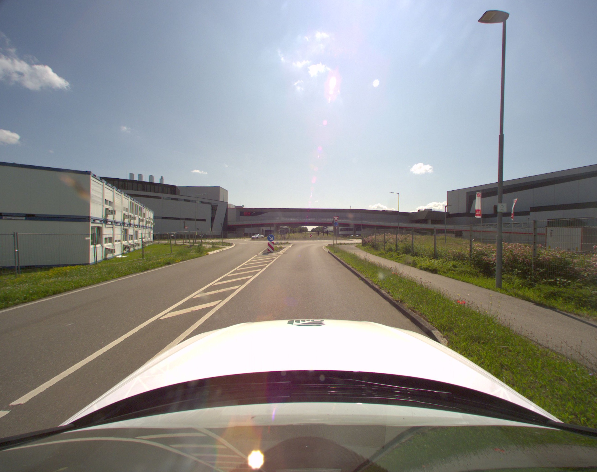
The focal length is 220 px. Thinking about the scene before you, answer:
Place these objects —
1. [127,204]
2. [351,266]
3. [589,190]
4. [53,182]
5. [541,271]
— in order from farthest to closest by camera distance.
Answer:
1. [589,190]
2. [127,204]
3. [53,182]
4. [351,266]
5. [541,271]

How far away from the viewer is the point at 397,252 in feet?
51.8

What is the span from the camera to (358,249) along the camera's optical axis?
74.9 ft

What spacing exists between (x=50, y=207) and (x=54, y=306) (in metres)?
12.1

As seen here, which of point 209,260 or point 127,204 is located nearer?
point 209,260

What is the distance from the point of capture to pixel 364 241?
1021 inches

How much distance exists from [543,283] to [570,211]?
3925 inches

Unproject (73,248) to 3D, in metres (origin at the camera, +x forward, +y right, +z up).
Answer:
(13.09, -13.40, -0.79)

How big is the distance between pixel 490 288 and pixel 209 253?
1779cm

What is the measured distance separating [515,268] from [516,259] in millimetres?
356

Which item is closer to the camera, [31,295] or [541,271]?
[31,295]

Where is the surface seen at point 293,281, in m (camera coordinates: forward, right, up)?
(7.25, -0.29, -1.48)

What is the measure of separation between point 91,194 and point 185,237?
46317 mm

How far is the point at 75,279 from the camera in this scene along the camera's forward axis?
725 centimetres

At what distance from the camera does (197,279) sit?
7.84 metres

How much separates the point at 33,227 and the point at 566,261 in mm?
22786

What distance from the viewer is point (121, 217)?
2000 centimetres

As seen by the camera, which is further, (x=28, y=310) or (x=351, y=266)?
(x=351, y=266)

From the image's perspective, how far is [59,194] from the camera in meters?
12.8

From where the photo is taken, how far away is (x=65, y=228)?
508 inches

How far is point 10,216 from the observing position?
1227 cm

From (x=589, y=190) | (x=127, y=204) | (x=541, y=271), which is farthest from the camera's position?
(x=589, y=190)

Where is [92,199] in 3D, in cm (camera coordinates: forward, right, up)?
(1370, -1292, 213)
